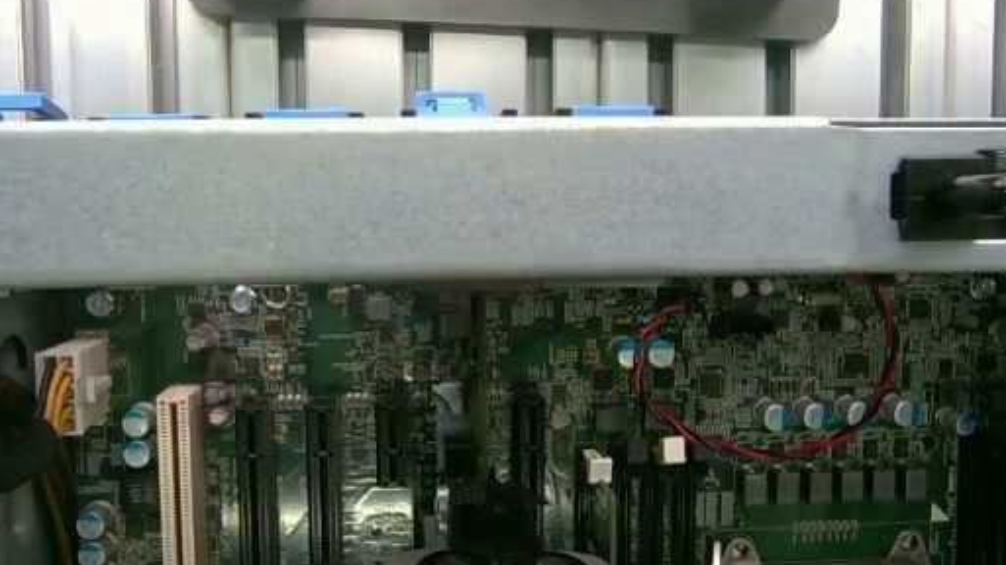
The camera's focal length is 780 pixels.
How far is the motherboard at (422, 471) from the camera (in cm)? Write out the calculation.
Actual size: about 27.3 cm
Endpoints: (75, 473), (958, 468)
Size in pixels = sqrt((958 - 75)^2 + (473 - 468)^2) = 883 px
Distance from the camera = focal length * actual size / size in pixels = 780 * 27.3 / 883 = 24.1 cm
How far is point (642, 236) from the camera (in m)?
0.081
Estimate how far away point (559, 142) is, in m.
0.080
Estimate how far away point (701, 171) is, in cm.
8.2
